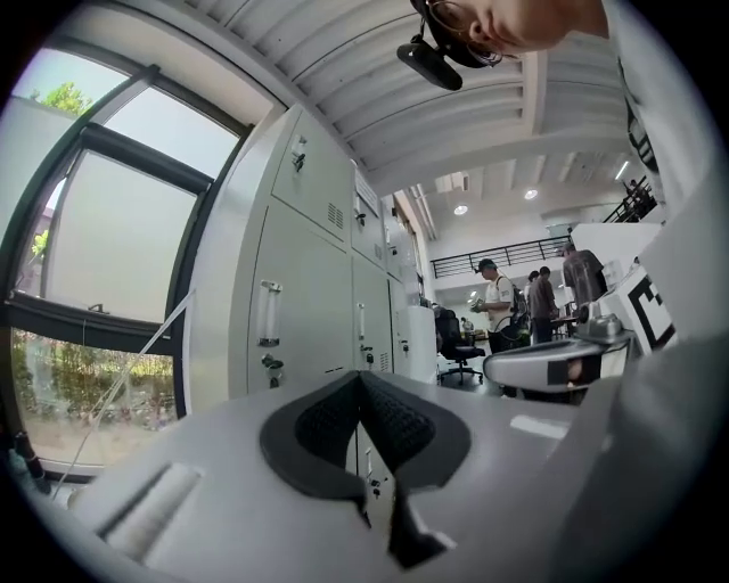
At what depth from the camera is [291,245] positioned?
325 mm

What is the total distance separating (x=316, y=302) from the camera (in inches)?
14.28

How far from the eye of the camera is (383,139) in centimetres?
145.1

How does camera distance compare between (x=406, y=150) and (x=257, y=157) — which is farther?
(x=406, y=150)

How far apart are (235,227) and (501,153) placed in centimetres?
224.8

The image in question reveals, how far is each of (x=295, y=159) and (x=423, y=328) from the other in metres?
1.093

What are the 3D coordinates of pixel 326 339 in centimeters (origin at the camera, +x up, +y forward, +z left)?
(-11.5, 37.0, 8.3)

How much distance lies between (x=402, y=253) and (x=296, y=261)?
0.860m

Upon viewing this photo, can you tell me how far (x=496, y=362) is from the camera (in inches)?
4.72

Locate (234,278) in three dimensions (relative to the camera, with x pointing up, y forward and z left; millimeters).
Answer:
(15, 221, 193)

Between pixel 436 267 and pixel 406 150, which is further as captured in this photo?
pixel 436 267

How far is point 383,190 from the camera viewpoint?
6.184 feet

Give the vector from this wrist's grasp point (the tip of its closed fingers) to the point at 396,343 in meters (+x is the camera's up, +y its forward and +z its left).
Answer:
(-0.189, 0.622, -0.140)

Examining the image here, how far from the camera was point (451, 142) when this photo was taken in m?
1.371

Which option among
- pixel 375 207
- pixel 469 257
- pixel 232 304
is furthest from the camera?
pixel 469 257

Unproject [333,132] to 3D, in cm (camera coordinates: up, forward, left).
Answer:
(147.5, 127.8, 28.6)

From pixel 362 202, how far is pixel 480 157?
5.473 ft

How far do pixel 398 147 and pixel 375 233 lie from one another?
1.567m

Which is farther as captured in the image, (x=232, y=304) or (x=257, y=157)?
(x=257, y=157)

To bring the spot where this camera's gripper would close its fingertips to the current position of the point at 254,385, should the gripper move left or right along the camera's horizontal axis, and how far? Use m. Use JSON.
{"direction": "left", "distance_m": 0.172}

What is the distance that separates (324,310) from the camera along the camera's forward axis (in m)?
0.380

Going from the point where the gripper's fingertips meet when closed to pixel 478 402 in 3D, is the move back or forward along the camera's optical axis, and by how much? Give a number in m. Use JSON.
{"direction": "back", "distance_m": 0.054}

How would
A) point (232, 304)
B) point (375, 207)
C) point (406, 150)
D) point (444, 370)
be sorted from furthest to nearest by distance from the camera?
point (444, 370)
point (406, 150)
point (375, 207)
point (232, 304)

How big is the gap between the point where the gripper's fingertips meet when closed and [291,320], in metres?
0.235

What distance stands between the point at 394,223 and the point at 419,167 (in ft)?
3.543

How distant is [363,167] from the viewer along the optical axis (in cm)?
176.7

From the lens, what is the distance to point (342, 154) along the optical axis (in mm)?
583
